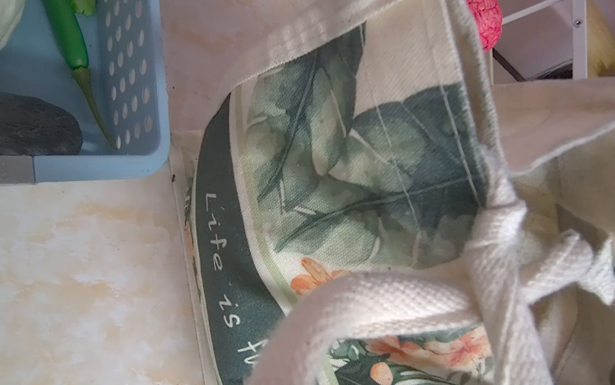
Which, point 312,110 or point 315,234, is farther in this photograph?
point 315,234

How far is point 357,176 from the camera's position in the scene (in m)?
0.139

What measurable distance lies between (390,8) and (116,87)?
19.1 centimetres

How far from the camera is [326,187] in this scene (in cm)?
14.9

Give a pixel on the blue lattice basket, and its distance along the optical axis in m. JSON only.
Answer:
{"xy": [131, 48], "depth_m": 0.220}

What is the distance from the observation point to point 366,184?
0.453 ft

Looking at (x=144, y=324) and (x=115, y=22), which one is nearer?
(x=115, y=22)

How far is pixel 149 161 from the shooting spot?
19.2cm

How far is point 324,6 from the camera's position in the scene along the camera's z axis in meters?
0.122

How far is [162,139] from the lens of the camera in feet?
0.647

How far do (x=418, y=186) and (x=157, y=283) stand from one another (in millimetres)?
215

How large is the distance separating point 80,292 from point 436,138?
0.231m

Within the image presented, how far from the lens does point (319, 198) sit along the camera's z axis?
0.153 meters

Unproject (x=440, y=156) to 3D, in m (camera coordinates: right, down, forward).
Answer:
(0.037, -0.009, 0.118)

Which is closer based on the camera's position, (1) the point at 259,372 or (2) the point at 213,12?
(1) the point at 259,372

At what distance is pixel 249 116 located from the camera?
0.158m

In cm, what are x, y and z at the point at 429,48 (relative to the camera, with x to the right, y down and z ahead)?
(3.0, -3.4, 10.9)

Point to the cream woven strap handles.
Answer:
[358,311]

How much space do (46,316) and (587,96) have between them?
286mm
